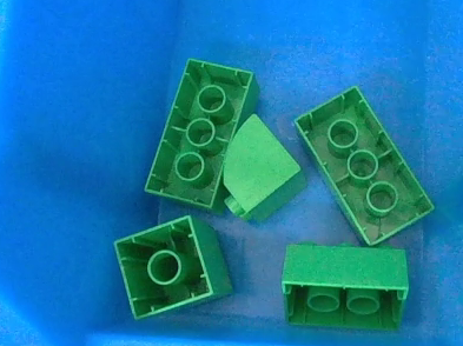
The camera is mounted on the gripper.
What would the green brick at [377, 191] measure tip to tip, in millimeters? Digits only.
63
